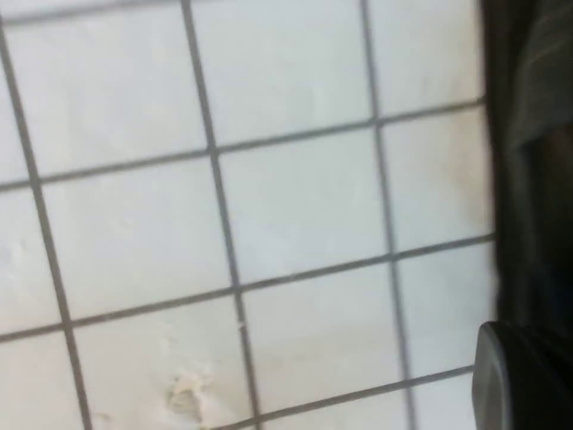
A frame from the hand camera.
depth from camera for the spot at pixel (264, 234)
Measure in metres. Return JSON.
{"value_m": 0.160}
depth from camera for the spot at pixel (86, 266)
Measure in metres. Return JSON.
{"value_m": 0.157}
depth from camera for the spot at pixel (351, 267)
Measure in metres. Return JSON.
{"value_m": 0.164}
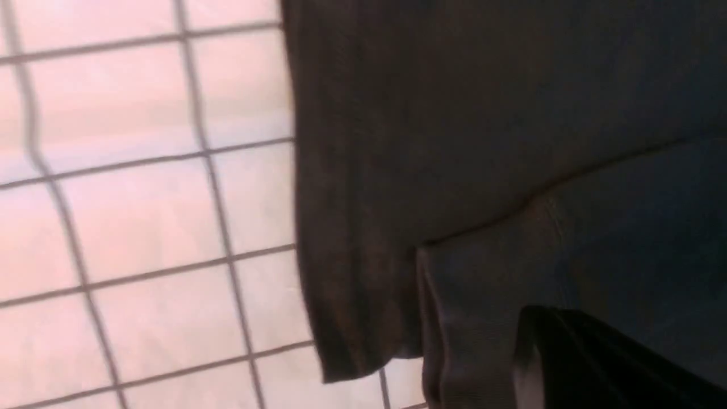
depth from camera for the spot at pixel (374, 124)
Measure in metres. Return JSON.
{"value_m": 0.179}
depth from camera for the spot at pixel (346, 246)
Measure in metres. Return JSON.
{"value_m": 0.190}
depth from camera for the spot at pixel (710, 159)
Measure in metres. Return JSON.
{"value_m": 0.209}
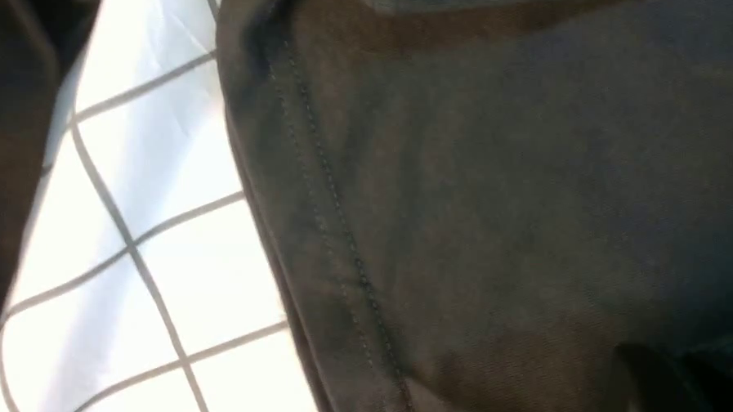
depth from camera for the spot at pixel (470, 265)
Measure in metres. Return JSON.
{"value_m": 0.203}
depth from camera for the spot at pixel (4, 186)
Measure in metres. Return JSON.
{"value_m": 0.206}
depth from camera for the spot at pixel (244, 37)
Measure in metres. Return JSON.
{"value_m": 0.197}
